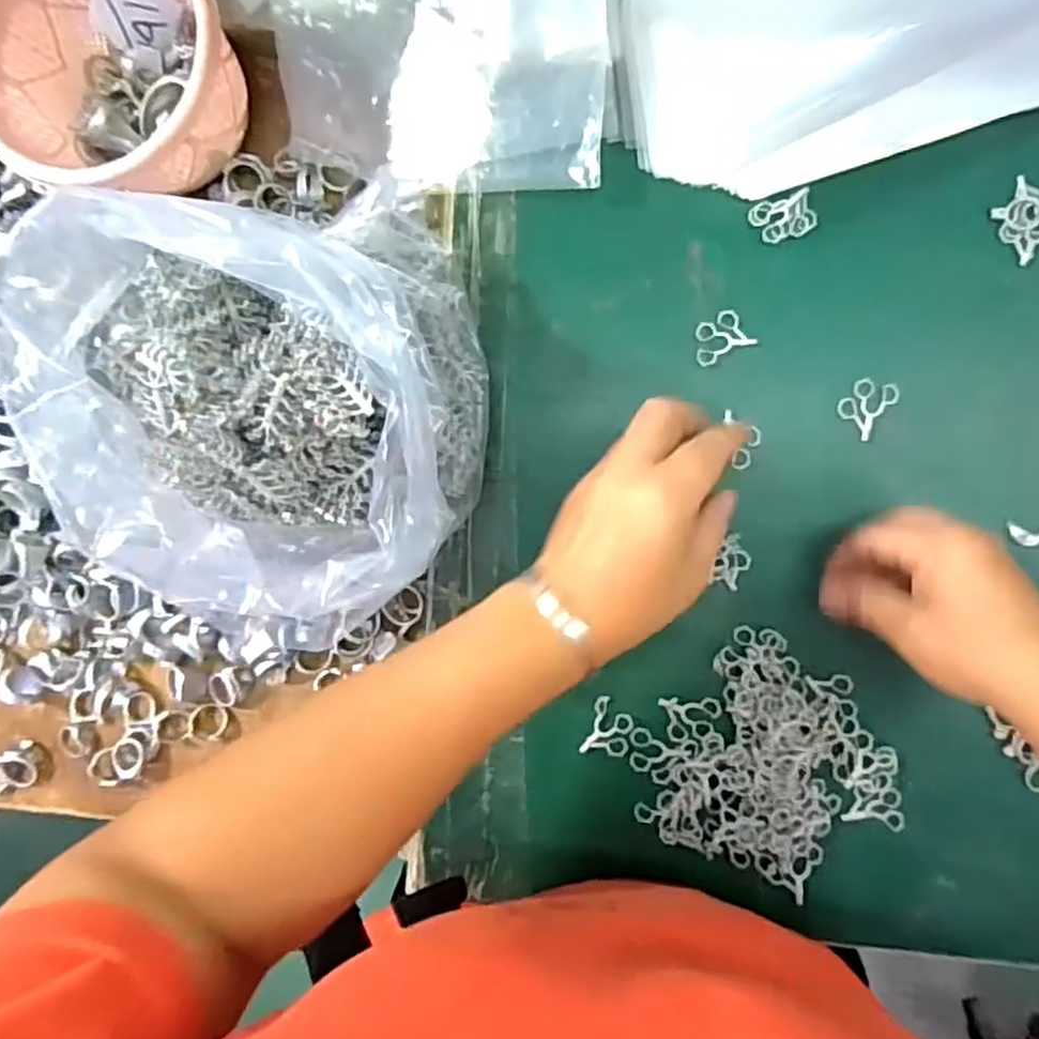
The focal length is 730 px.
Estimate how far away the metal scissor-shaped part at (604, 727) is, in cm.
43.1
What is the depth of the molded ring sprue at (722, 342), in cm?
42.8
